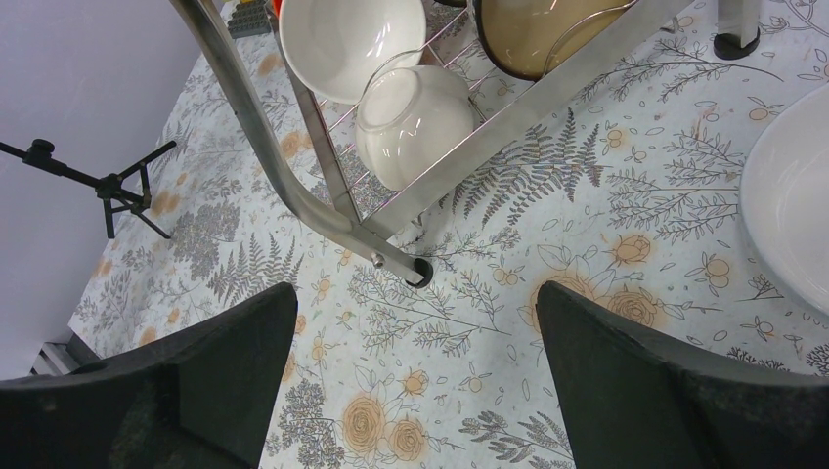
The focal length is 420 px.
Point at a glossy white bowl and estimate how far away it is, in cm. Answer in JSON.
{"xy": [415, 121], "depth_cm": 27.7}
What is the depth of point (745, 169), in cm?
18.4
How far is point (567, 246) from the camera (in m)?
0.282
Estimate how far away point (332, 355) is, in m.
0.358
